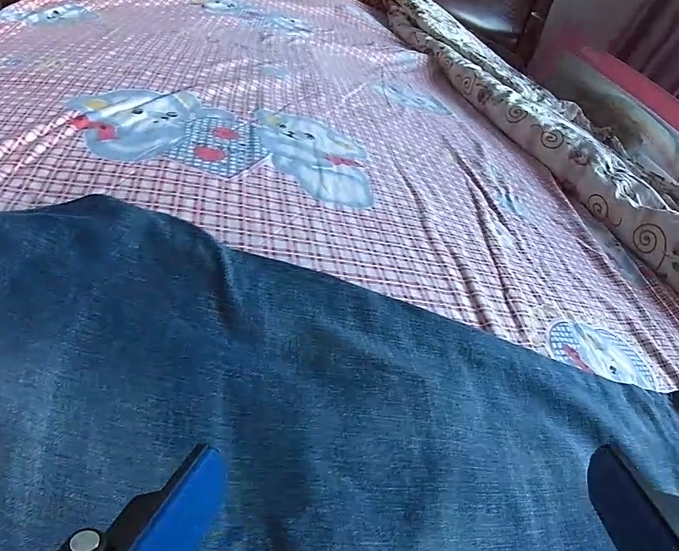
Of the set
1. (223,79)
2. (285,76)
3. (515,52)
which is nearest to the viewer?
(223,79)

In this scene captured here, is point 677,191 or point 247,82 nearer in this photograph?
point 247,82

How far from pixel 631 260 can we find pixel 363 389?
1.899 ft

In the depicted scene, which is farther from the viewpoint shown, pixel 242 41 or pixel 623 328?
pixel 242 41

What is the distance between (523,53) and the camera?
1.845 meters

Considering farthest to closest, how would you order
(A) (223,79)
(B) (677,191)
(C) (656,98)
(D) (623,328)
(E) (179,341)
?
(C) (656,98) → (B) (677,191) → (A) (223,79) → (D) (623,328) → (E) (179,341)

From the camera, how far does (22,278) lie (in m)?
0.178

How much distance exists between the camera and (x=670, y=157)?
1188mm

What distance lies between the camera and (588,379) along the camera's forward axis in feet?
0.997

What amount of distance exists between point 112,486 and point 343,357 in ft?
0.442

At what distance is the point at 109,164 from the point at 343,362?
21.7cm

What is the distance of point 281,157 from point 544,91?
1284mm

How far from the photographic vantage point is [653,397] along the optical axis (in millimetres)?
320

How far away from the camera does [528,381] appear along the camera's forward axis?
276 mm

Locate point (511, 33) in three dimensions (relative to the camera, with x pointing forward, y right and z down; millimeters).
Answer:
(1823, 766, -1185)

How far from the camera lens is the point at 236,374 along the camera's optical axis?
0.664 ft

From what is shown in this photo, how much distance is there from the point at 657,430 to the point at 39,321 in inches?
16.95

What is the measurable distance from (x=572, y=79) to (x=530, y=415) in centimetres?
182.7

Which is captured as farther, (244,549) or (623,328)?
(623,328)

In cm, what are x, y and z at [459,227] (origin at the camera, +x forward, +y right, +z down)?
(42.4, 11.5, -4.8)

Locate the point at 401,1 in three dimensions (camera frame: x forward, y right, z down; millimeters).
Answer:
(1220, 162, -870)

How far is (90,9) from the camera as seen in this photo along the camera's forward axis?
0.558 metres

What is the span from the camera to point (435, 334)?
0.274 m
